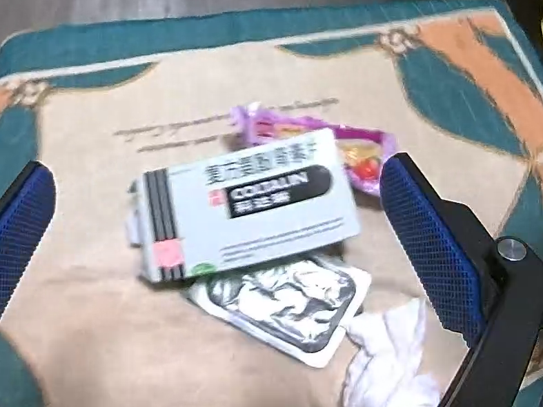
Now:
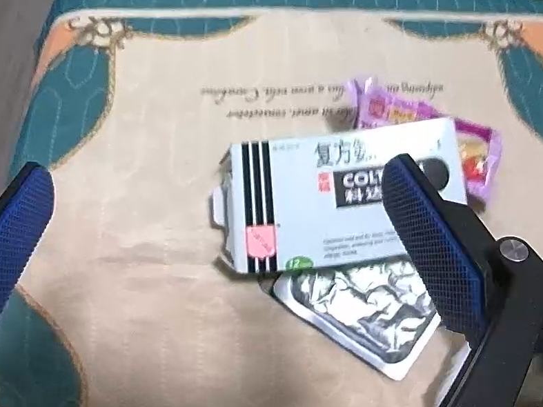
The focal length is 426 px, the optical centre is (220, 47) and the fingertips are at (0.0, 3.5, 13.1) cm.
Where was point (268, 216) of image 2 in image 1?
[172, 232]
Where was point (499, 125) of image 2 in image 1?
[397, 125]
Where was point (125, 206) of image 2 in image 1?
[60, 236]
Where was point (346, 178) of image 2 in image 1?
[235, 192]
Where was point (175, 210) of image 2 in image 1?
[101, 235]
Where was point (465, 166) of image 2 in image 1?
[357, 169]
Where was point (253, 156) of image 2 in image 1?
[155, 183]
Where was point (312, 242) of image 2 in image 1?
[212, 250]
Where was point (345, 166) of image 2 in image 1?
[234, 182]
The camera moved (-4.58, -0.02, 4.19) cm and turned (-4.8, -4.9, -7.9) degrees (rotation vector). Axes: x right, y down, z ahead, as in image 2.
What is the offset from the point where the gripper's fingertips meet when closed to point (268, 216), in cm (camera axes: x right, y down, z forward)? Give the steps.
Same point in image 1: (172, 232)
Lens distortion: too large to triangulate
Estimated depth ≈ 20.3 cm
Right of the camera ≈ 2.4 cm
Down from the camera ≈ 8.6 cm
Offset = (right, down, depth) - fingertips = (2.4, 8.6, 20.3) - (0.0, 3.5, 13.1) = (2.4, 5.1, 7.2) cm
If I closed now, would that point be between the fingertips? no
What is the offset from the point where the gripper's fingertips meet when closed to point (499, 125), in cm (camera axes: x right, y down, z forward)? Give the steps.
Same point in image 1: (397, 125)
Lens distortion: too large to triangulate
Estimated depth ≈ 25.8 cm
Right of the camera ≈ 20.4 cm
Down from the camera ≈ 5.7 cm
Offset = (right, down, depth) - fingertips = (20.4, 5.7, 25.8) - (0.0, 3.5, 13.1) = (20.4, 2.2, 12.7) cm
If I closed now, would that point be between the fingertips? no
